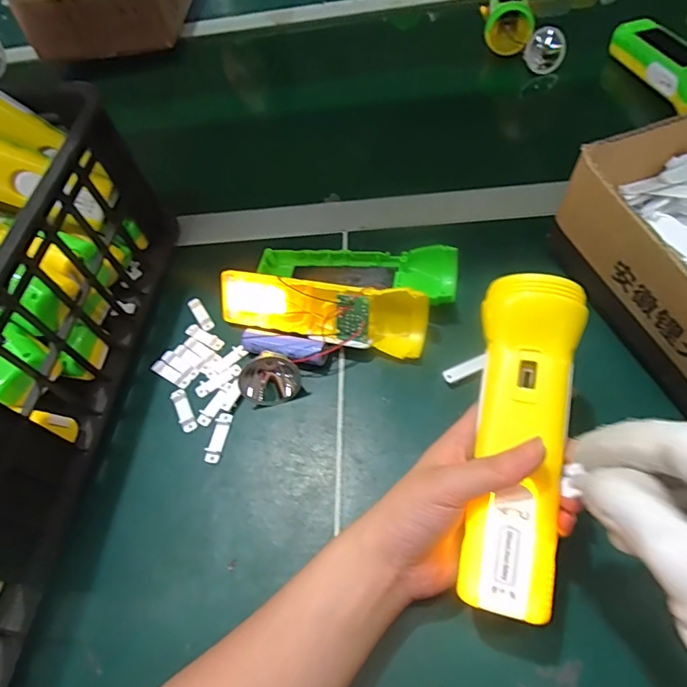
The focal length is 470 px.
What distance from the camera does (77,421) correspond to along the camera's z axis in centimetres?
34.4

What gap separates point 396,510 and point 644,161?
0.306 meters

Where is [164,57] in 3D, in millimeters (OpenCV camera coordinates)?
(-273, -436, 714)

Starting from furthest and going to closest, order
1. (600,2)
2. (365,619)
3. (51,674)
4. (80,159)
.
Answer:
(600,2), (80,159), (51,674), (365,619)

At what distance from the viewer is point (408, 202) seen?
44.9 centimetres

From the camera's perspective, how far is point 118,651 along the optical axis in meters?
0.275

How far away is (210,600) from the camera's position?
0.934ft

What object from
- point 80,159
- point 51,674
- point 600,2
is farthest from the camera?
point 600,2

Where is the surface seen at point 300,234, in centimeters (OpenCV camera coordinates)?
(-4.0, -10.2, 43.8)

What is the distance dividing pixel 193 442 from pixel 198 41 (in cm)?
68.0

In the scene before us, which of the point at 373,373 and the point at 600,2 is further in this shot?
the point at 600,2

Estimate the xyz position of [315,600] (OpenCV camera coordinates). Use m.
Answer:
(-0.014, 0.128, 0.234)

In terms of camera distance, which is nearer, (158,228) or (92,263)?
(92,263)

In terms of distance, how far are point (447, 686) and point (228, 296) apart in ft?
0.979

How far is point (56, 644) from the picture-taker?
0.281 m

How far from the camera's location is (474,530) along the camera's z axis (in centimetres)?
22.8

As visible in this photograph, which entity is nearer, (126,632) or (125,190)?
(126,632)

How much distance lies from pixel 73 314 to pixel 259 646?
9.73 inches

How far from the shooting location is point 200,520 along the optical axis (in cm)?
31.1

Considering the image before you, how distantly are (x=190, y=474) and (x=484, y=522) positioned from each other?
0.203 m

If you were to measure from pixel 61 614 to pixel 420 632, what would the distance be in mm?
218

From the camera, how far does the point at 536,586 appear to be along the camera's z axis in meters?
0.211

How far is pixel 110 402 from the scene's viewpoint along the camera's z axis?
0.360 m
